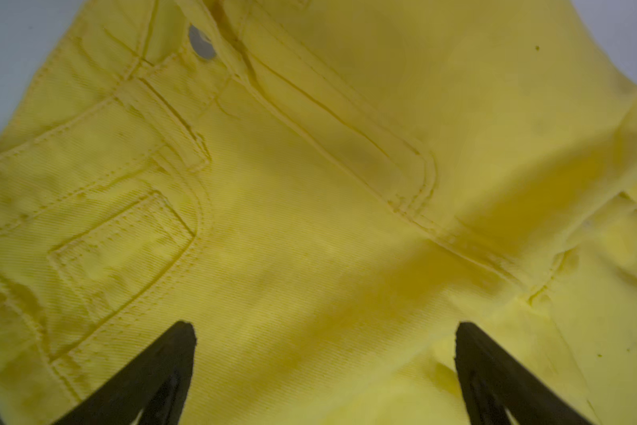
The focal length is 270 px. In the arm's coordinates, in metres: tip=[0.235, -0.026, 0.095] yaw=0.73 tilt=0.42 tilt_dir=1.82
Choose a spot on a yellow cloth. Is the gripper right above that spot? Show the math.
Yellow cloth: pixel (343, 188)
Where the gripper would land: (300, 263)
Offset right in the image ~ 0.028 m
Offset up in the image ~ 0.042 m
Image right, in the arm's axes = (cos(yaw), sin(yaw)) = (cos(0.73), sin(0.73)) = (0.745, 0.667)
Image up, in the arm's axes = (-sin(yaw), cos(yaw)) = (-0.667, 0.745)
Move = offset right * image right + offset up * image up = 0.028 * (0.745, 0.667) + 0.042 * (-0.667, 0.745) = (-0.007, 0.050) m
Target = tip + move = (0.235, -0.026) + (-0.007, 0.050) = (0.228, 0.024) m
Distance to move = sqrt((-0.007)**2 + 0.050**2) = 0.050 m
Lined up (within 0.02 m)? 0.050 >= 0.02, so no
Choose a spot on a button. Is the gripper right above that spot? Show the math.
Button: pixel (200, 43)
Where the gripper would land: (300, 263)
Offset right in the image ~ -0.053 m
Offset up in the image ~ 0.119 m
Image right, in the arm's axes = (cos(yaw), sin(yaw)) = (cos(0.73), sin(0.73)) = (0.745, 0.667)
Image up, in the arm's axes = (-sin(yaw), cos(yaw)) = (-0.667, 0.745)
Move = offset right * image right + offset up * image up = -0.053 * (0.745, 0.667) + 0.119 * (-0.667, 0.745) = (-0.119, 0.053) m
Target = tip + move = (0.235, -0.026) + (-0.119, 0.053) = (0.116, 0.027) m
Distance to move = sqrt((-0.119)**2 + 0.053**2) = 0.130 m
Lined up (within 0.02 m)? 0.130 >= 0.02, so no
